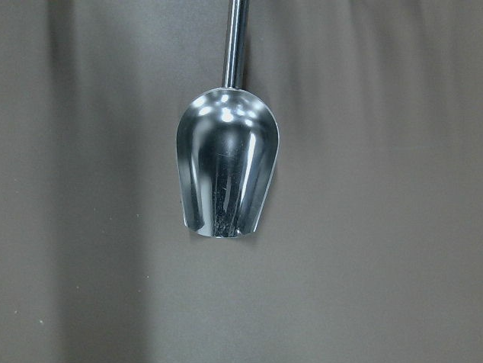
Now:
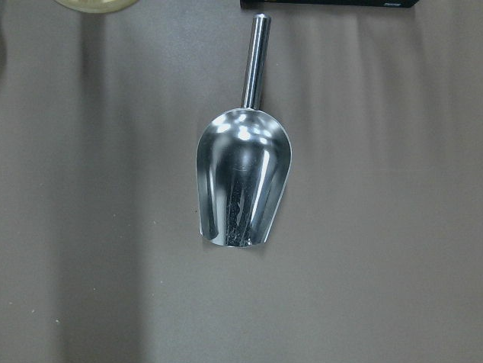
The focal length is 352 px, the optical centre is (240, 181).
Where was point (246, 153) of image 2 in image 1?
[231, 137]
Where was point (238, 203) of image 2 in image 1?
[225, 191]
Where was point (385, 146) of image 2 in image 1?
[382, 123]
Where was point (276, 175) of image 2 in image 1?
[263, 159]
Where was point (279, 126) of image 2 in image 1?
[264, 107]
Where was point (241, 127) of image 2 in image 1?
[223, 109]
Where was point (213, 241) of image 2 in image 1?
[200, 232]
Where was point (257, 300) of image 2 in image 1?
[250, 292]
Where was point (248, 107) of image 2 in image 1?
[230, 87]
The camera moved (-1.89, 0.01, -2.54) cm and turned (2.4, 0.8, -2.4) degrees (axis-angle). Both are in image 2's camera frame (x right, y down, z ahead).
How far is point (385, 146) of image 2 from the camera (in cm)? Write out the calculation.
In image 1: (382, 123)
Lens distortion: small
Without the rotation = (382, 123) rotated by (-2.4, -0.8, 2.4) degrees = (378, 144)
Disparity in x = 378 − 385 = -7 px, too small to triangulate
Depth by eye ≈ 41.0 cm
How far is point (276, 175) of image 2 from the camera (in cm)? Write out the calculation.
In image 1: (263, 159)
Lens distortion: small
Without the rotation = (263, 159) rotated by (-2.4, -0.8, 2.4) degrees = (259, 175)
Disparity in x = 259 − 276 = -17 px
Pixels from centre = 259 − 240 = 19 px
Depth = (focal length × move right − pixels from centre × move ahead) ÷ disparity = (352 × (-1.89) − 19 × (-2.54)) ÷ (-17) = (-665.28 − (-48.26)) ÷ (-17) = -617.02 ÷ (-17) = 36.3 cm
